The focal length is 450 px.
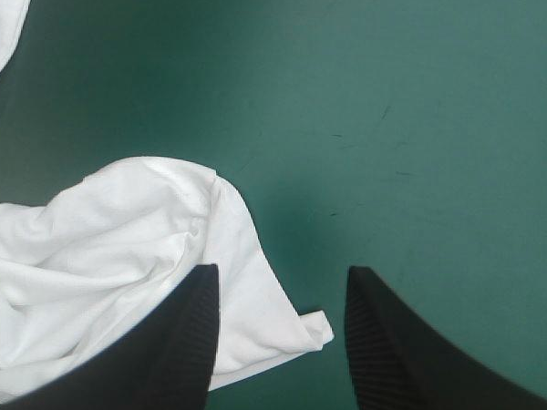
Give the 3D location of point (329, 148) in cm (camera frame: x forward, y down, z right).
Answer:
(31.3, -4.0, 3.9)

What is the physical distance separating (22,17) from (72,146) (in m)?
0.097

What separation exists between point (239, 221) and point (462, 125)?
6.69 inches

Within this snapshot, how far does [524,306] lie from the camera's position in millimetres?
313

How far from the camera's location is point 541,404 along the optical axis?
6.5 centimetres

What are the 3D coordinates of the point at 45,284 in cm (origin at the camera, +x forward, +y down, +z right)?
(30.6, 5.2, -15.1)

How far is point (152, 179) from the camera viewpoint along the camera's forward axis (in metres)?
0.313

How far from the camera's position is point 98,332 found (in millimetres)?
310

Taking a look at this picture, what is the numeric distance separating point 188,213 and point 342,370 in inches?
5.92

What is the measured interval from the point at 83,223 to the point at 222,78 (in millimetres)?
139

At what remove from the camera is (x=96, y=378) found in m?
0.071

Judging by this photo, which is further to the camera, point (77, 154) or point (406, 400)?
point (77, 154)

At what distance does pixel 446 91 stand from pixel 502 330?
169 mm

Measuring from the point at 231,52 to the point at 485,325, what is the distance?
10.17 inches

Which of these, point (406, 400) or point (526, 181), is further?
point (526, 181)

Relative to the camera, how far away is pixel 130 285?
31.6 cm

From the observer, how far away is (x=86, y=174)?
315mm

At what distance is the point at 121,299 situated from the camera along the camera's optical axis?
1.026 ft

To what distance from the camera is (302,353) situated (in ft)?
1.027

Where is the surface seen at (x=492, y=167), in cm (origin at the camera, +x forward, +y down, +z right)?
(31.3, -2.6, 15.2)
